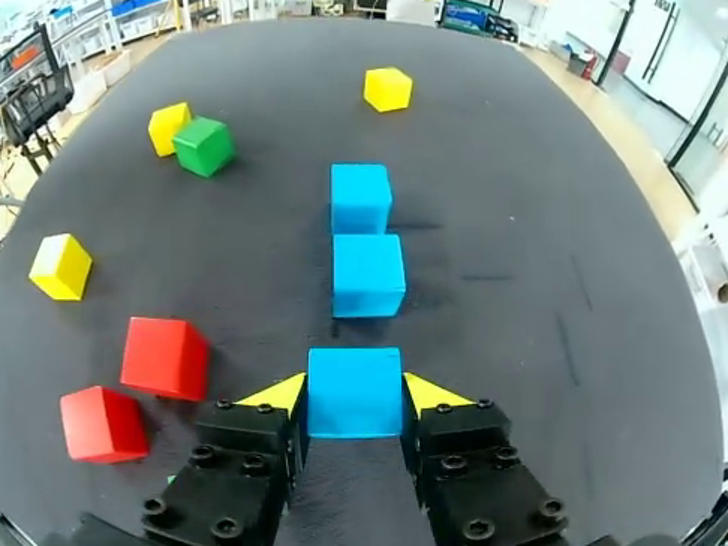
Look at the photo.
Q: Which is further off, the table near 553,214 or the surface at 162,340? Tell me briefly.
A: I'd go with the table near 553,214.
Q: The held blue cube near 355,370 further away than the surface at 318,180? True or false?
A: False
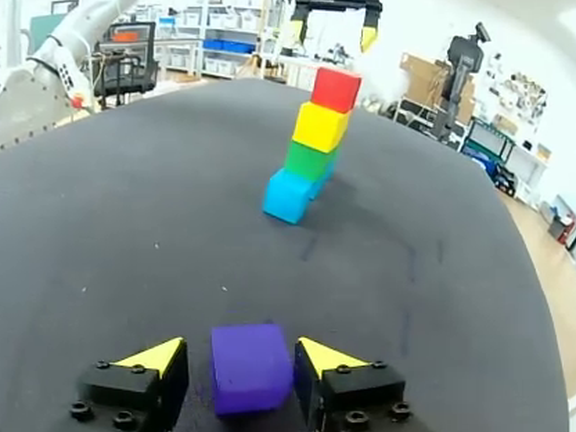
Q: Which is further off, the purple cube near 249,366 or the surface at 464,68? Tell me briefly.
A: I'd go with the surface at 464,68.
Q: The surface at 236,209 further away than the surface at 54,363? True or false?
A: True
